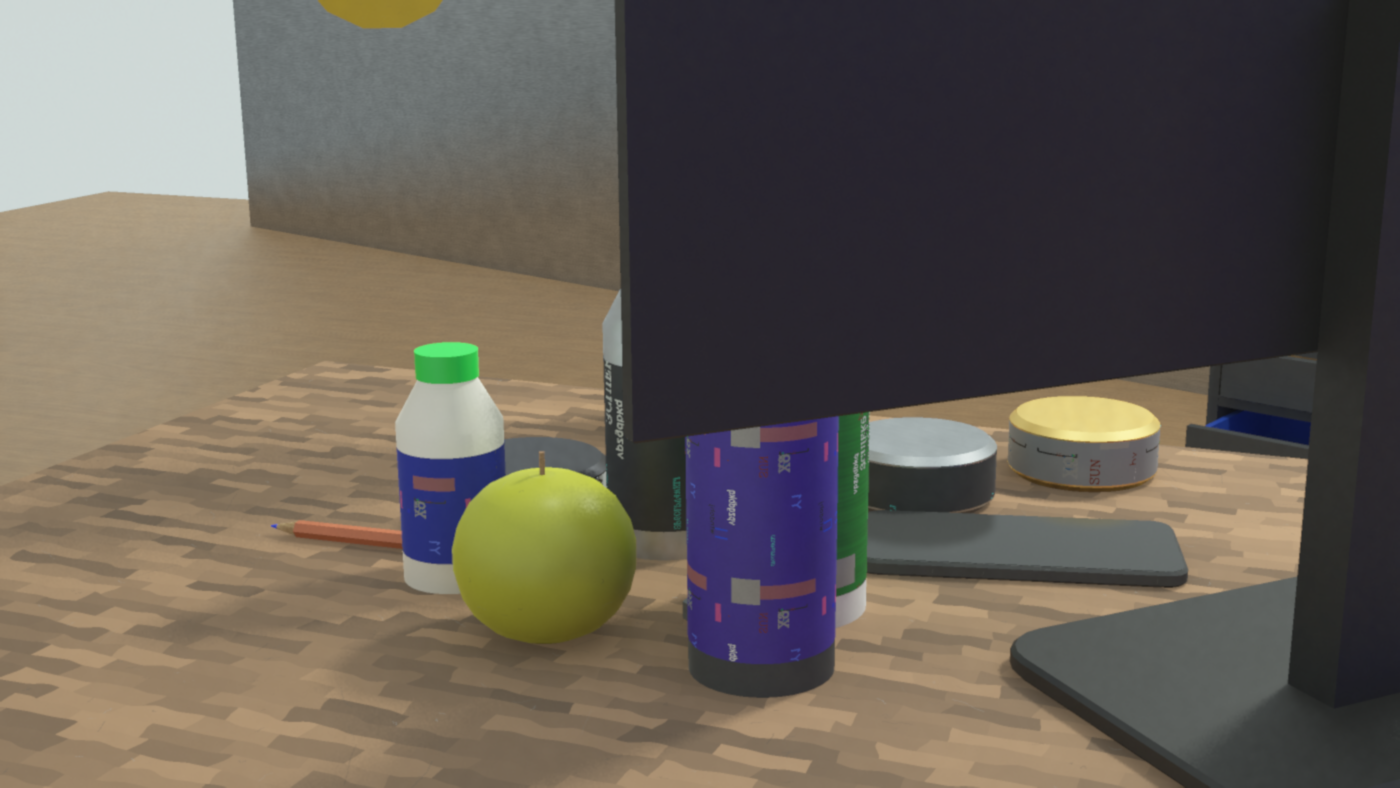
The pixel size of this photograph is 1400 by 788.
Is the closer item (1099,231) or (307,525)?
(1099,231)

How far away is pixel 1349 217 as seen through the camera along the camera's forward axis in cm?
60.8

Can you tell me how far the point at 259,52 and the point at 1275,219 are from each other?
17.633ft

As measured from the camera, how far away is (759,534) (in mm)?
661

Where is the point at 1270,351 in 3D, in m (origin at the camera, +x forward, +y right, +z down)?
(0.622, 0.214, -0.016)

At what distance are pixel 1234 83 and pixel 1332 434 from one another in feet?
0.462

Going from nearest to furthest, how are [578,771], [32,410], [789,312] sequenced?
[789,312] → [578,771] → [32,410]

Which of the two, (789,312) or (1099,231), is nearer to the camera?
(789,312)

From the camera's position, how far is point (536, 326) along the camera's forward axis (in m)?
4.252

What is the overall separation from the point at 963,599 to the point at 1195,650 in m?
0.119

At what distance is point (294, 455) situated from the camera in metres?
1.012

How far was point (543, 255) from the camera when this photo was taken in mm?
4856

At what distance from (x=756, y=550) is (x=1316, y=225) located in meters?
0.246

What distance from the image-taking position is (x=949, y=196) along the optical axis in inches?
21.60

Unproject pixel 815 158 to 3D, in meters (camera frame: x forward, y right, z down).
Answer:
(0.525, 0.037, -0.074)

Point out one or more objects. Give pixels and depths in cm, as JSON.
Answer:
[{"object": "bottle", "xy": [443, 459], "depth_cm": 77.4}]

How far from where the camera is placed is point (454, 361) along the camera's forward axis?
774 mm

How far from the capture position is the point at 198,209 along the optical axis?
623.0 centimetres
